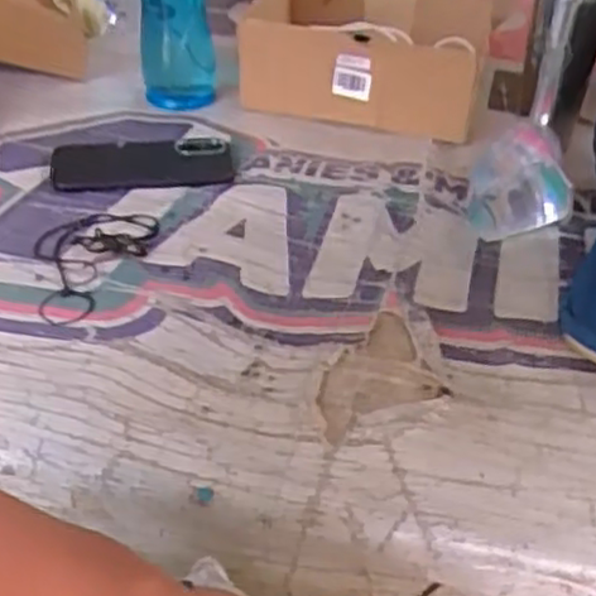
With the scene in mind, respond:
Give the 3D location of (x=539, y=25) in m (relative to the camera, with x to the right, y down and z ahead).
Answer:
(0.250, -0.281, 0.888)

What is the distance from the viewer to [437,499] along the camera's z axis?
54.8 cm

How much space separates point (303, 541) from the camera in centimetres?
54.5

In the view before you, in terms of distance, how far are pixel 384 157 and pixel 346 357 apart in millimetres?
298

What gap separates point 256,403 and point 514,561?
0.700 feet

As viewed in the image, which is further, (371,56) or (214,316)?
(371,56)

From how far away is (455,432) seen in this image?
1.962 ft

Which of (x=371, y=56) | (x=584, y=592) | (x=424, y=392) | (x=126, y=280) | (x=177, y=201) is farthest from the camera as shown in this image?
(x=371, y=56)

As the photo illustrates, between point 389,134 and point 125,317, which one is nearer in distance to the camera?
point 125,317

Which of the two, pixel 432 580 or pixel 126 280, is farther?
pixel 126 280

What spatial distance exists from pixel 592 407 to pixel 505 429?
0.072m

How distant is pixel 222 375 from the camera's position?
647mm

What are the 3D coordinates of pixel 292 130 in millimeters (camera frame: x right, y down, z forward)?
(-5, -179, 943)

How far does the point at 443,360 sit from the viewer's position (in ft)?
2.164

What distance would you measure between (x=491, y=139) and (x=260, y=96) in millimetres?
251

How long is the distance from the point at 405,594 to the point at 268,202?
39.0 centimetres

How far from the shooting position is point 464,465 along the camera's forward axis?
57.1 centimetres

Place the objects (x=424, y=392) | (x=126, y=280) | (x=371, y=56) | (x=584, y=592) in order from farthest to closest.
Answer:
(x=371, y=56)
(x=126, y=280)
(x=424, y=392)
(x=584, y=592)

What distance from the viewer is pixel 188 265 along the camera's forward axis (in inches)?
28.49

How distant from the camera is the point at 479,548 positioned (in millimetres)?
525

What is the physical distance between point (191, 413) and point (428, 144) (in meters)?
0.456

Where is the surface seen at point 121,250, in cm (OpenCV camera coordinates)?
(-14.3, -3.8, 73.1)

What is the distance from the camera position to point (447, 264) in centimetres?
75.8
